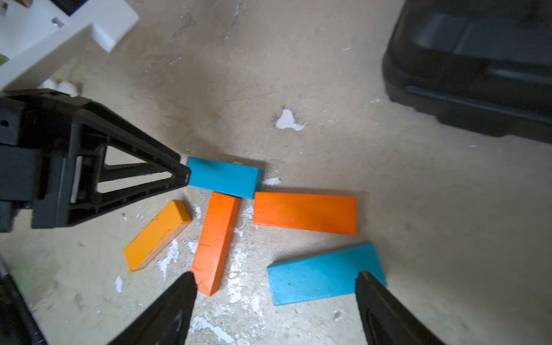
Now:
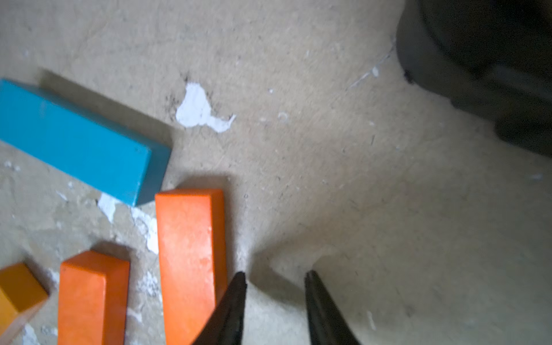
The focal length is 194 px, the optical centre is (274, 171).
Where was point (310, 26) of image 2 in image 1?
[344, 82]
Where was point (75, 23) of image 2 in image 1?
[234, 87]
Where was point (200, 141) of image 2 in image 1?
[287, 135]
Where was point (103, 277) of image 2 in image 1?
[233, 198]
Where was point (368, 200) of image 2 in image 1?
[377, 161]
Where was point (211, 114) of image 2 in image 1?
[294, 122]
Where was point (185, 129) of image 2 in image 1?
[280, 130]
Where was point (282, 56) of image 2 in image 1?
[331, 95]
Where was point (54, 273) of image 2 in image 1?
[197, 207]
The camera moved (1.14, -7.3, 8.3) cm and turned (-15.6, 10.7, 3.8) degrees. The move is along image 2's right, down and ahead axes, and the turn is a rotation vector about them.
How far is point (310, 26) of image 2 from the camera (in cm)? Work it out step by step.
Match in image 1: (344, 82)
Lens distortion: small, but non-square pixels can throw off triangulation
Depth by eye: about 8.8 cm
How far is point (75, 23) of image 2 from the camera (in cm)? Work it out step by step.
Match in image 1: (234, 87)
Lens distortion: small, but non-square pixels can throw off triangulation
Depth by eye: about 10.5 cm
